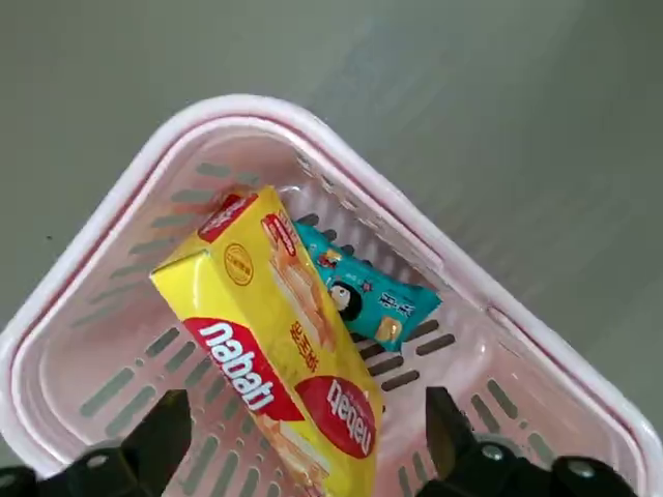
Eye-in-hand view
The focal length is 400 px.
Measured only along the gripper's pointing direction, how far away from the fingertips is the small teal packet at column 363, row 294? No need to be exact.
13 cm or so.
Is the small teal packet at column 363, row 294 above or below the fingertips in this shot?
The small teal packet at column 363, row 294 appears above the fingertips in the shot.
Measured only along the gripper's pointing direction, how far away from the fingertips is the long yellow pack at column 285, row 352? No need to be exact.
6 cm or so.
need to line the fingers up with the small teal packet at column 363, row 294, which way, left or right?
Easy: right.
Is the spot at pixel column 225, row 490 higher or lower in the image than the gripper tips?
The spot at pixel column 225, row 490 is lower in the image.
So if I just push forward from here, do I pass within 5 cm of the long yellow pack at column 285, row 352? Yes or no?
yes
